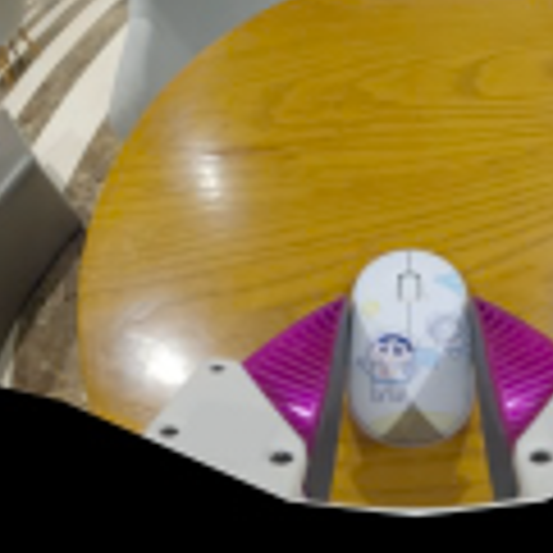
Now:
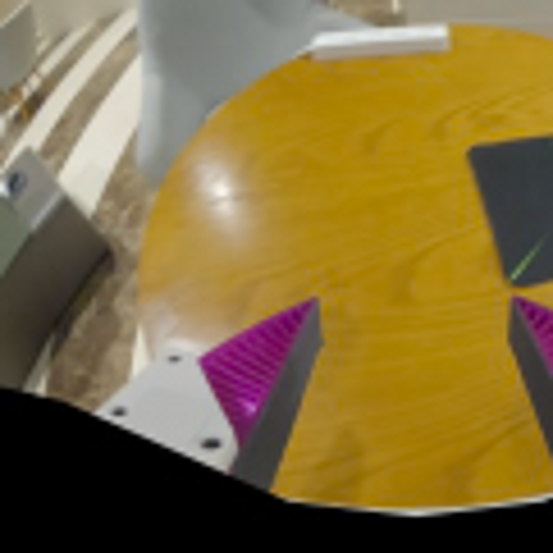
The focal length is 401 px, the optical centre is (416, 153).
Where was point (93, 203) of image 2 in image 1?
[68, 174]
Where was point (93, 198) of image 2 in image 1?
[68, 169]
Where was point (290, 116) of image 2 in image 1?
[334, 41]
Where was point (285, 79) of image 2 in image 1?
[322, 2]
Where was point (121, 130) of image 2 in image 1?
[103, 96]
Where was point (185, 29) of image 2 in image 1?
out of view
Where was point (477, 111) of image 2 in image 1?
out of view
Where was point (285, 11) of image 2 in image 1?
out of view
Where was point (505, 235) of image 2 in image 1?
out of view
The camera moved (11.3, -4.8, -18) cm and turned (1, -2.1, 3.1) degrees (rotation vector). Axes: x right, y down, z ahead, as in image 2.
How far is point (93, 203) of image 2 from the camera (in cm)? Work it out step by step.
Same point in image 1: (68, 174)
Lens distortion: too large to triangulate
Depth: about 142.7 cm
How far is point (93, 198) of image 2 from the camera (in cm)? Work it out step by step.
Same point in image 1: (68, 169)
Lens distortion: too large to triangulate
Depth: about 144.8 cm
